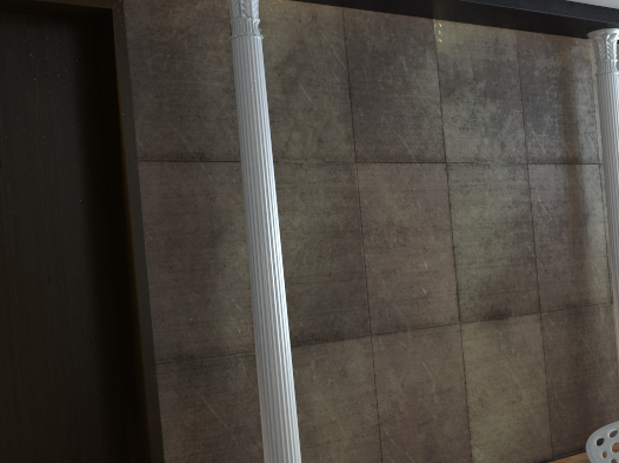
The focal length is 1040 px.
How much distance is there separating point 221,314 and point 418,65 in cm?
207

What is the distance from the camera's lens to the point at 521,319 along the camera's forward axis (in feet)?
22.1

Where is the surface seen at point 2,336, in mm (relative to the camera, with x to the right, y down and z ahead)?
(-1421, 494, 5006)

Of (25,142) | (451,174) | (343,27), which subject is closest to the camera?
(25,142)

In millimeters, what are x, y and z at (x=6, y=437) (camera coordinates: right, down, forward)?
(-1401, 962, 4971)

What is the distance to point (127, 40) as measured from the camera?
207 inches

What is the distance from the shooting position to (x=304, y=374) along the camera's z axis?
5693 millimetres

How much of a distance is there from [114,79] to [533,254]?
3.07 meters

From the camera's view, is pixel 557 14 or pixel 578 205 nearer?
pixel 557 14

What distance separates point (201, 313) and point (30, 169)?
108 centimetres

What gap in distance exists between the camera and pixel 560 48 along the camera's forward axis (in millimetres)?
7208

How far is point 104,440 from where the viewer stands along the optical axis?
5245 millimetres

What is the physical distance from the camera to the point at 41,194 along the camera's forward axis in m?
5.18

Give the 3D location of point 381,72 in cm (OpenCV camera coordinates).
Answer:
(43, -94, 621)

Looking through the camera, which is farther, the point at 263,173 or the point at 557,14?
the point at 557,14

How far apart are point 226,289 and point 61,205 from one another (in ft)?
2.99

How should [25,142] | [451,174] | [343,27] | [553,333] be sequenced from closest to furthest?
[25,142], [343,27], [451,174], [553,333]

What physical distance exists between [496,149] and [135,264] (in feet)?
8.78

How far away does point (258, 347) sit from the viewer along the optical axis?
5.27 meters

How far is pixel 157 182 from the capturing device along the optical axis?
528 centimetres

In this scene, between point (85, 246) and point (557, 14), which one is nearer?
point (85, 246)

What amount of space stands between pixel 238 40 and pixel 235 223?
0.94 m

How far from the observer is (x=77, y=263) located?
5252 mm
